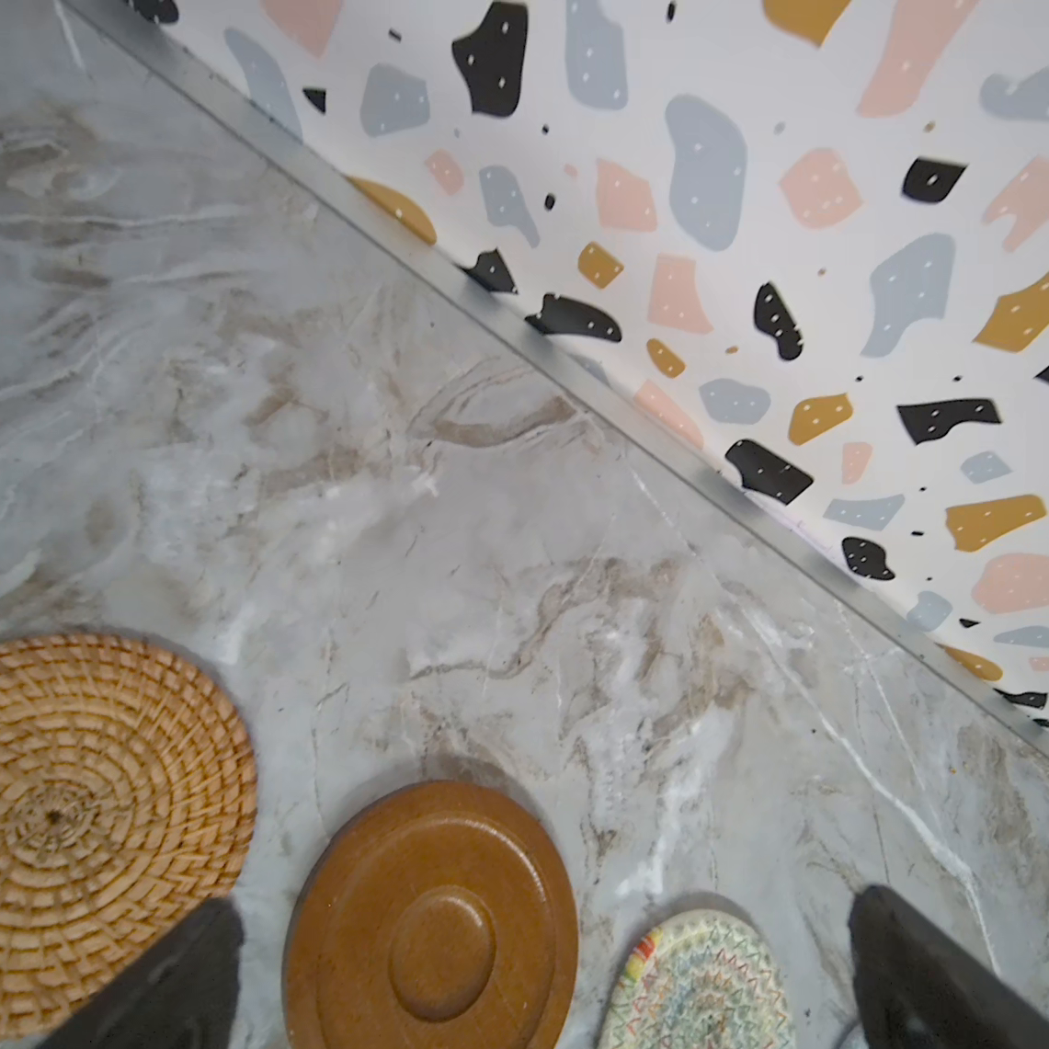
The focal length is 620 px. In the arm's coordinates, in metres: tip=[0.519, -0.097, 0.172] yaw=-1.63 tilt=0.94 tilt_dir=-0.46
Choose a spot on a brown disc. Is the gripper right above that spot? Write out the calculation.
Brown disc: at (433, 936)
Spot straight below the gripper: (334, 887)
Gap right in the picture ≈ 0.038 m
Gap up in the picture ≈ -0.017 m
Picture right, in the arm's axes = (cos(yaw), sin(yaw)) = (cos(-1.63), sin(-1.63)) = (-0.059, -0.998)
Picture up, in the arm's axes = (-sin(yaw), cos(yaw)) = (0.998, -0.059)
Move = gap right × picture right + gap up × picture up = 0.038 × (-0.059, -0.998) + (-0.017) × (0.998, -0.059) = (-0.019, -0.037) m
Target = tip + move = (0.519, -0.097) + (-0.019, -0.037) = (0.500, -0.134) m
Distance to move = √((-0.019)² + (-0.037)²) = 0.042 m
Lined up (within 0.02 m)? 0.042 ≥ 0.02, so no
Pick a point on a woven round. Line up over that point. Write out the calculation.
Woven round: at (40, 806)
Spot straight below the gripper: (334, 887)
Gap right in the picture ≈ -0.088 m
Gap up in the picture ≈ 0.024 m
Picture right, in the arm's axes = (cos(yaw), sin(yaw)) = (cos(-1.63), sin(-1.63)) = (-0.059, -0.998)
Picture up, in the arm's axes = (-sin(yaw), cos(yaw)) = (0.998, -0.059)
Move = gap right × picture right + gap up × picture up = -0.088 × (-0.059, -0.998) + 0.024 × (0.998, -0.059) = (0.029, 0.086) m
Target = tip + move = (0.519, -0.097) + (0.029, 0.086) = (0.548, -0.011) m
Distance to move = √(0.029² + 0.086²) = 0.091 m
Lined up before moving (within 0.02 m)? 0.091 ≥ 0.02, so no
